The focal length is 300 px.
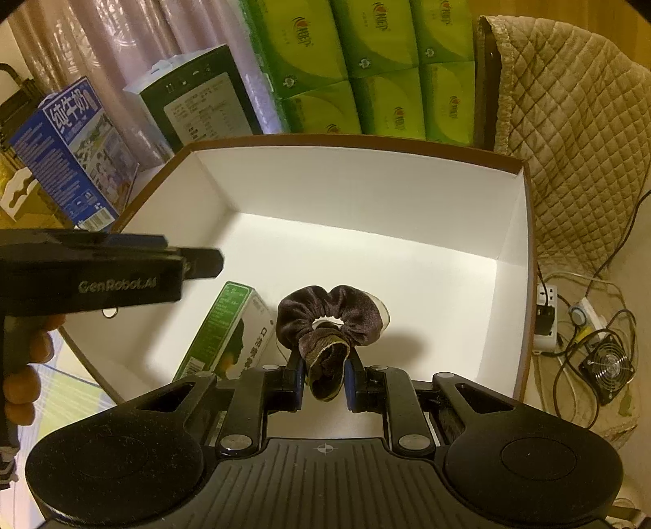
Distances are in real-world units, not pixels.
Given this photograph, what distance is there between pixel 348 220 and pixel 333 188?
4.5 cm

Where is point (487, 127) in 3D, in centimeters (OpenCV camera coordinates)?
(25.7, -24.4, 38.7)

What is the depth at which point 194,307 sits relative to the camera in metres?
0.321

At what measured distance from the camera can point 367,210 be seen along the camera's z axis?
0.954 feet

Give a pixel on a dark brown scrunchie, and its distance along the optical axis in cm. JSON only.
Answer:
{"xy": [329, 321], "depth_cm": 12.4}

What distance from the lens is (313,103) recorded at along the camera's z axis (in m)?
0.293

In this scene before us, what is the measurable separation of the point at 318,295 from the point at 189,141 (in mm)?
333

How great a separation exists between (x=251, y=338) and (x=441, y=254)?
0.195 metres

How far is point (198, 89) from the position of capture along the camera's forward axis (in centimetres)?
30.3

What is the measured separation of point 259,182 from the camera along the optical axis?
324 millimetres

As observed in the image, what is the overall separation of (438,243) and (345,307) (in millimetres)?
197

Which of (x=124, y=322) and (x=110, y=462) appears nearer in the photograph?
(x=110, y=462)

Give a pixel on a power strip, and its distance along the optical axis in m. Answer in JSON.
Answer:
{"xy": [544, 343], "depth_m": 0.473}

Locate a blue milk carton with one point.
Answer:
(68,150)

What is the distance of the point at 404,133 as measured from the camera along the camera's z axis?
0.348m

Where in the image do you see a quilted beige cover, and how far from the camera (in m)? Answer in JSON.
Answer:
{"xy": [570, 142], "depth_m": 0.350}

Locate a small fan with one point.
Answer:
(606,366)

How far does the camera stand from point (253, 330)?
0.802ft

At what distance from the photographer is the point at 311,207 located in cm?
32.4

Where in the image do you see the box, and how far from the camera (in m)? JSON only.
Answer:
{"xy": [366, 183], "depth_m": 0.261}

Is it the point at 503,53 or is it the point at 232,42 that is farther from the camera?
the point at 232,42

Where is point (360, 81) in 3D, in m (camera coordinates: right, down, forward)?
(0.039, -0.223, 0.286)

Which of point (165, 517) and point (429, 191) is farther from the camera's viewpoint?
point (429, 191)
